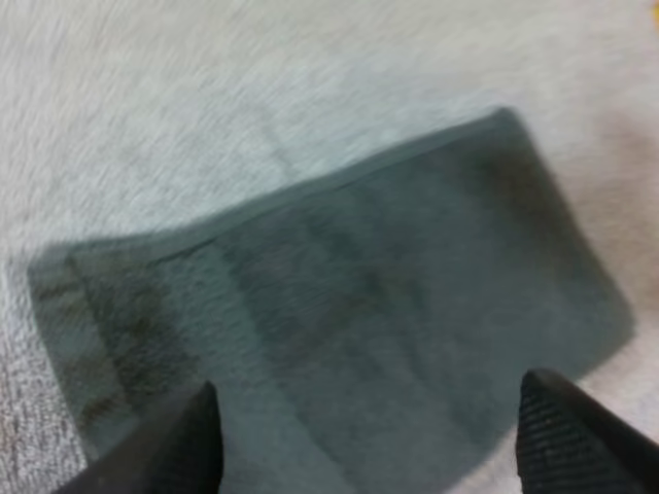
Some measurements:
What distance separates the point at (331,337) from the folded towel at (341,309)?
1.3 cm.
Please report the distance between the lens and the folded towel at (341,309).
26.7 cm.
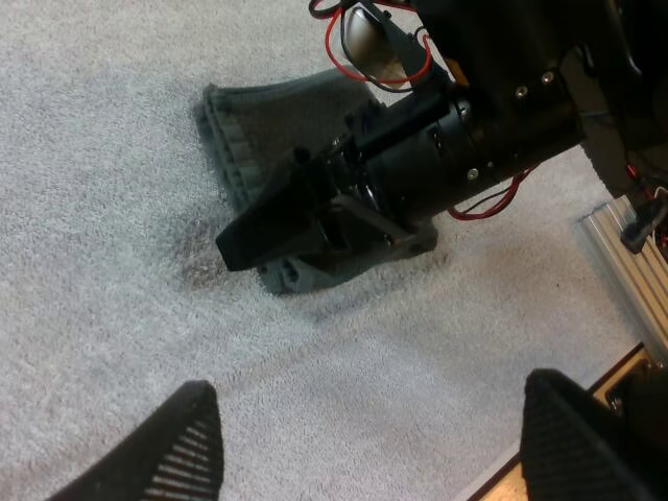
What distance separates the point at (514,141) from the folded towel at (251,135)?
20.8 cm.
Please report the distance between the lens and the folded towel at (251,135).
43.2 cm.
